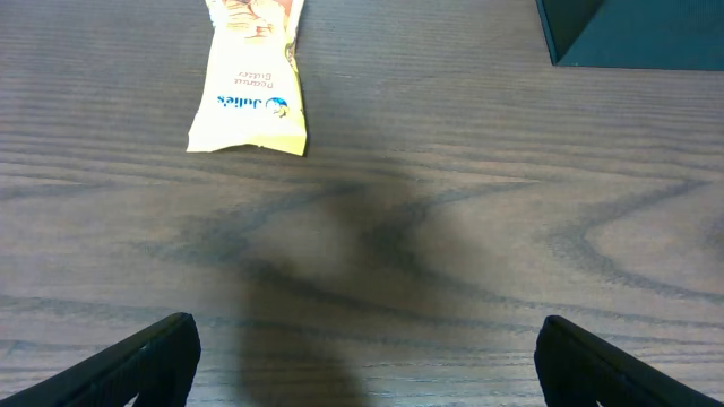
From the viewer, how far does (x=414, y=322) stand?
19.2 cm

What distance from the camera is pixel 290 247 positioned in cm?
20.2

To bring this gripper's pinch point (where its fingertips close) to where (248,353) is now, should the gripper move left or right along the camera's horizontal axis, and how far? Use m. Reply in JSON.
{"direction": "left", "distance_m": 0.057}

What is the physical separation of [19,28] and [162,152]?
0.451 feet

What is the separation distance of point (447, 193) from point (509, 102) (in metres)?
0.08

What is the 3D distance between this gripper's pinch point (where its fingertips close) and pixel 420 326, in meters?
0.10

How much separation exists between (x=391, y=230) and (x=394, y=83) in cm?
10.2

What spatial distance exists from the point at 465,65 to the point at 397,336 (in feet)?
0.61

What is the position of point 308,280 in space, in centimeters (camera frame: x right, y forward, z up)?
(-3.0, 19.6, -4.1)

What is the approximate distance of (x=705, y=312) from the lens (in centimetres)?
20.5

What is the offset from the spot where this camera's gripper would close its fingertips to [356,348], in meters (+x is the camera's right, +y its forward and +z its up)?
(-0.003, 0.091, -0.040)

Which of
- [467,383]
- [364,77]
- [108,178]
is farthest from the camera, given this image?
[364,77]

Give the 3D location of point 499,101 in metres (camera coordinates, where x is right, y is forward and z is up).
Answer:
(0.090, 0.246, 0.069)

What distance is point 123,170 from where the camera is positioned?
21.0 centimetres

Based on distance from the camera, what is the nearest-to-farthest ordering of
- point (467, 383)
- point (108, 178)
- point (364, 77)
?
point (467, 383) < point (108, 178) < point (364, 77)

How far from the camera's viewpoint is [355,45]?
254 mm

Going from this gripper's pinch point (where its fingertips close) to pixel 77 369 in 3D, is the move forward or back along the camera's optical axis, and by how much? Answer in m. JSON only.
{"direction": "back", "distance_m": 0.030}

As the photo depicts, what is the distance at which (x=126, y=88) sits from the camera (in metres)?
0.23

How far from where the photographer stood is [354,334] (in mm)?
188

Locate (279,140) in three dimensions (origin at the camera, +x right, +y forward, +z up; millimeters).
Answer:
(-48, 209, 36)

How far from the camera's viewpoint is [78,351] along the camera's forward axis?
0.18m

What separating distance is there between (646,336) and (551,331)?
0.526ft

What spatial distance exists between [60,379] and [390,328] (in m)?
0.15

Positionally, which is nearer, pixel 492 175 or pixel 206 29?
pixel 492 175

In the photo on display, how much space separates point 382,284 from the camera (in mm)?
198

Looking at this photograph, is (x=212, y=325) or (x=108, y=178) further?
(x=108, y=178)

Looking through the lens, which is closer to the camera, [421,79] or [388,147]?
[388,147]
